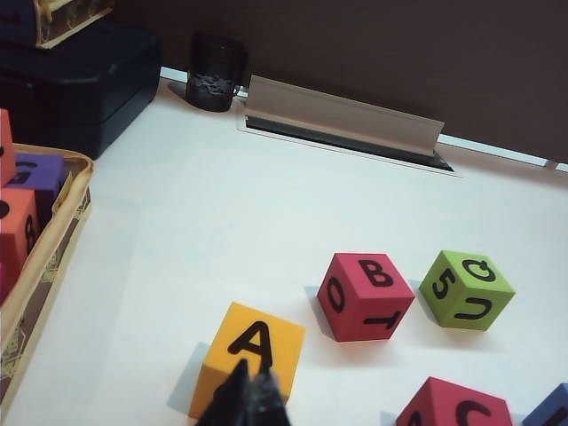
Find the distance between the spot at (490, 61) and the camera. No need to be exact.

about 29 in

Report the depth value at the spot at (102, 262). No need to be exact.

about 13 in

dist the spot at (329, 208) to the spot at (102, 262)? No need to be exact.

about 10 in

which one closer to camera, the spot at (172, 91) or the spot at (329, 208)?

the spot at (329, 208)

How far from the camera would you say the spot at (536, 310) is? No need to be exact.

about 17 in

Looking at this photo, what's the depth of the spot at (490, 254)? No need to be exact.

about 20 in

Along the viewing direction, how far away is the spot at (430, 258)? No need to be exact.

about 18 in

